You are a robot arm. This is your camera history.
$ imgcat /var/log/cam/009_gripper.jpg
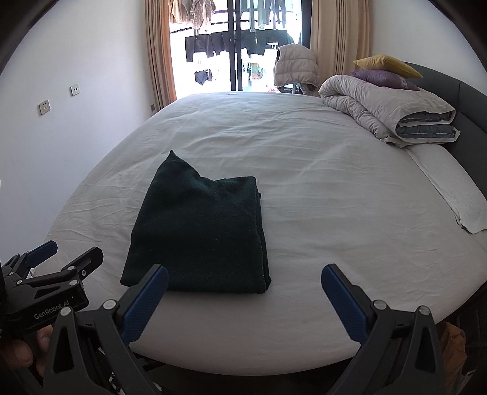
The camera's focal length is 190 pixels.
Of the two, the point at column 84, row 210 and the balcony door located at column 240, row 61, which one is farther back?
Between the point at column 84, row 210 and the balcony door located at column 240, row 61, the greater distance from the camera belongs to the balcony door located at column 240, row 61.

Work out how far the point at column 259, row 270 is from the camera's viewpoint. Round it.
The point at column 259, row 270 appears at a camera distance of 28 cm.

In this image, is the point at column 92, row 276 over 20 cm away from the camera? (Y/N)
Y

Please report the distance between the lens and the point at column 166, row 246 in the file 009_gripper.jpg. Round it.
The range from the camera to the point at column 166, row 246 in the file 009_gripper.jpg is 29 cm.

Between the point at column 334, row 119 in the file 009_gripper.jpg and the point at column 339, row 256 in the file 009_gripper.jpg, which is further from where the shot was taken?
Comparing how far the point at column 339, row 256 in the file 009_gripper.jpg and the point at column 334, row 119 in the file 009_gripper.jpg are from the camera, the farther is the point at column 334, row 119 in the file 009_gripper.jpg.

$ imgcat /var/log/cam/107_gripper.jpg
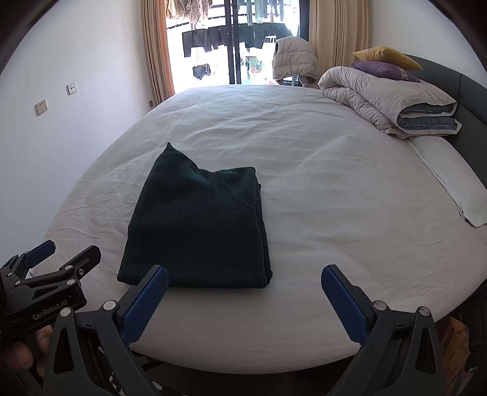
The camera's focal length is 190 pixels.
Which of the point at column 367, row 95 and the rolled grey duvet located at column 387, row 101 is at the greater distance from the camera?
Of the point at column 367, row 95 and the rolled grey duvet located at column 387, row 101, the one sitting further away is the point at column 367, row 95.

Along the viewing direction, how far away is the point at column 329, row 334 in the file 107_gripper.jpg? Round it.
The depth at the point at column 329, row 334 in the file 107_gripper.jpg is 21 cm.

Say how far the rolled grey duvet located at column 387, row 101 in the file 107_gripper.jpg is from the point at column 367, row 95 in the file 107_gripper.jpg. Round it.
As the crow flies, the rolled grey duvet located at column 387, row 101 in the file 107_gripper.jpg to the point at column 367, row 95 in the file 107_gripper.jpg is 20 cm.

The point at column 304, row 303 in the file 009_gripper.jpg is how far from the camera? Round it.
The range from the camera to the point at column 304, row 303 in the file 009_gripper.jpg is 26 cm.

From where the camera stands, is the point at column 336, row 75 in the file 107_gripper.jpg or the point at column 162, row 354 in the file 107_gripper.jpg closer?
For the point at column 336, row 75 in the file 107_gripper.jpg versus the point at column 162, row 354 in the file 107_gripper.jpg, closer to the camera is the point at column 162, row 354 in the file 107_gripper.jpg.

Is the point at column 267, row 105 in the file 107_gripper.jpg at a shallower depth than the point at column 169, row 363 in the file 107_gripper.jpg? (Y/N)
N

